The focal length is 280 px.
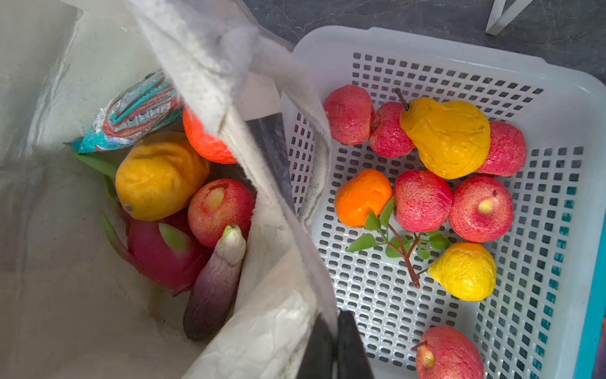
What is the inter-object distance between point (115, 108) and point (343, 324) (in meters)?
0.252

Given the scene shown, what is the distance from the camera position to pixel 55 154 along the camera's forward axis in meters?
0.265

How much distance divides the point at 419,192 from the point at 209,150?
0.195 m

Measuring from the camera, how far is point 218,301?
260 mm

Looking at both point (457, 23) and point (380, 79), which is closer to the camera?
point (380, 79)

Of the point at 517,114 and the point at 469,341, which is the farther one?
the point at 469,341

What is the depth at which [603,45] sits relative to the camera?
10.55 inches

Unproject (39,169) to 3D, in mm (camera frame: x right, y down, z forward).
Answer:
(-218, -17, 259)

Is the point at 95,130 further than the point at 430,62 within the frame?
Yes

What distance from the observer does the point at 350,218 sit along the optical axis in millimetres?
271

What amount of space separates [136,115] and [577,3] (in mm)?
473

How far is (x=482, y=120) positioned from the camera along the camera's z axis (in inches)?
8.93

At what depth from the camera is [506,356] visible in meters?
0.246

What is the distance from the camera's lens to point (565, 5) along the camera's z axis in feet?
0.900

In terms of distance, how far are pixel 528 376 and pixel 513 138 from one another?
19.1 centimetres

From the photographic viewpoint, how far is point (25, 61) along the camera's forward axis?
217mm

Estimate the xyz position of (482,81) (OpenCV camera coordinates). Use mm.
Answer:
(156, -88, 220)

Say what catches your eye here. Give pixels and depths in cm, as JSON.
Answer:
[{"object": "aubergine", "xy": [215, 287], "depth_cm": 25.6}, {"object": "dragon fruit", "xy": [164, 252], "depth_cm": 28.7}]
